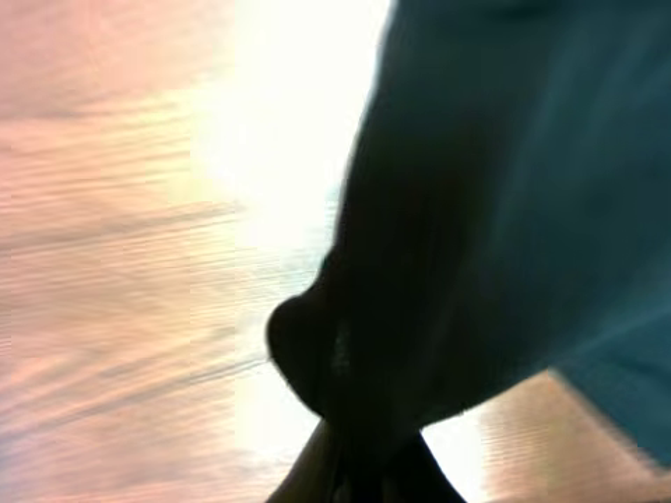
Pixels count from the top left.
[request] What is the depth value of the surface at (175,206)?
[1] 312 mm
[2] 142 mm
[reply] 1
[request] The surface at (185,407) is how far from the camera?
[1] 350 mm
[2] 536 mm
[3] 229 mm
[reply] 1
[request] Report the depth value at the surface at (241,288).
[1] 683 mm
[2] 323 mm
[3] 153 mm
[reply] 2
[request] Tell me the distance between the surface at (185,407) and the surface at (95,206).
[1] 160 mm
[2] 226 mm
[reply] 1
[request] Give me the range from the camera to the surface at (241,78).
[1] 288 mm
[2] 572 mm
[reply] 1
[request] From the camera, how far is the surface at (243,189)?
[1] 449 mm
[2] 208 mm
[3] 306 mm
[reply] 3
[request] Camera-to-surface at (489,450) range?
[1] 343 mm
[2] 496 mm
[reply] 1
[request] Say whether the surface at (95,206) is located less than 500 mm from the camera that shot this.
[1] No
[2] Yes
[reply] 2
